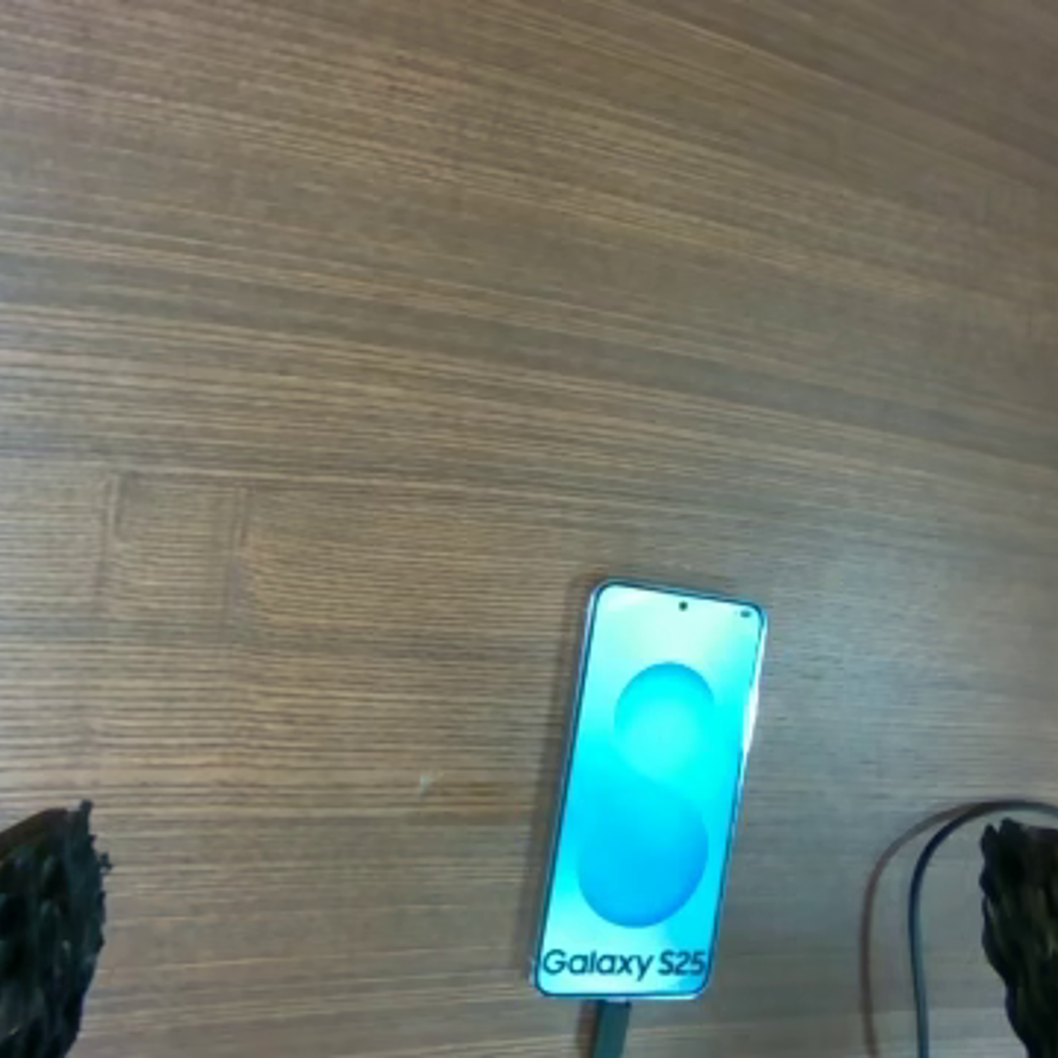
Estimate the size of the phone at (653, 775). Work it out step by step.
True size ≈ 14.5 cm
Endpoints: (619, 997), (682, 593)
Size in pixels = √((682 − 619)² + (997 − 593)²) = 409 px
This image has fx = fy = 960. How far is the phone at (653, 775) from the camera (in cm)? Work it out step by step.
Distance = focal length × true size ÷ size in pixels = 960 × 14.5 ÷ 409 = 34.0 cm
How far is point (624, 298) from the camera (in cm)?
34.4
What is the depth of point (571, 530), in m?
0.337
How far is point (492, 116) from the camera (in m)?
0.325
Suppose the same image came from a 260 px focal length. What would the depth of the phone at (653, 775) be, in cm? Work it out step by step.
Distance = focal length × true size ÷ size in pixels = 260 × 14.5 ÷ 409 = 9.2 cm
